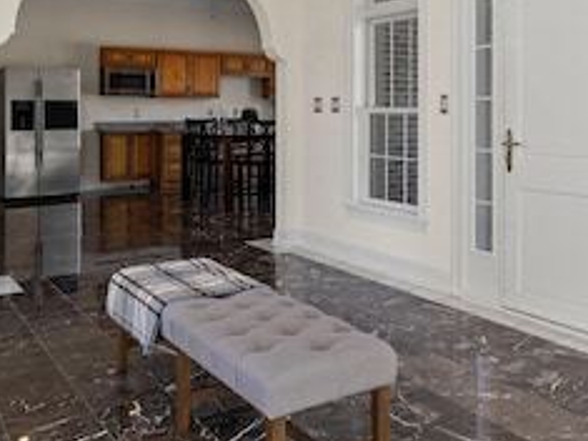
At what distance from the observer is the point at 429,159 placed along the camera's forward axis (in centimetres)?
485

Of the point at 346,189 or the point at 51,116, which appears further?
the point at 51,116

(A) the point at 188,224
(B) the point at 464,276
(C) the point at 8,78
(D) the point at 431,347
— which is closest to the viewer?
(D) the point at 431,347

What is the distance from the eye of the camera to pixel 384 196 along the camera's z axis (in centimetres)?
558

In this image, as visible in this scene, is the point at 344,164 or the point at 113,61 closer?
the point at 344,164

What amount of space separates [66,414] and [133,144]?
789 centimetres

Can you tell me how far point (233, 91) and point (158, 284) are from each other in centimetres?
907

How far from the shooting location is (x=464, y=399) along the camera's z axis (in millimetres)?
3151

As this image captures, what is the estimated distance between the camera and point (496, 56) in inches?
162

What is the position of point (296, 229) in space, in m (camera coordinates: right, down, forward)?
(0.06, 0.05, 6.43)

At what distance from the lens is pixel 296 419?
3.03 metres

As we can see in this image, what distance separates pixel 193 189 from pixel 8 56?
318cm

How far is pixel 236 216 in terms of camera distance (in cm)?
809

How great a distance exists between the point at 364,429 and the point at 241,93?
9.72 m

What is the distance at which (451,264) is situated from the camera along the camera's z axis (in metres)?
4.72

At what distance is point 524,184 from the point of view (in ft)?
13.4

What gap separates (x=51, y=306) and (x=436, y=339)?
7.99 feet

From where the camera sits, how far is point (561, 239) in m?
3.87

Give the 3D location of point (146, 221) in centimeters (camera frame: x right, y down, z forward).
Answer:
(-152, -4, 797)

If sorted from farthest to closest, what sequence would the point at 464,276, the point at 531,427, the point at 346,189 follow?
the point at 346,189 > the point at 464,276 > the point at 531,427

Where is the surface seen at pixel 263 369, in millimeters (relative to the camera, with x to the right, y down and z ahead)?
(-74, 445, 2327)

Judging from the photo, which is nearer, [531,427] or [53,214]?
[531,427]

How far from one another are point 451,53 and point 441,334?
1810 mm
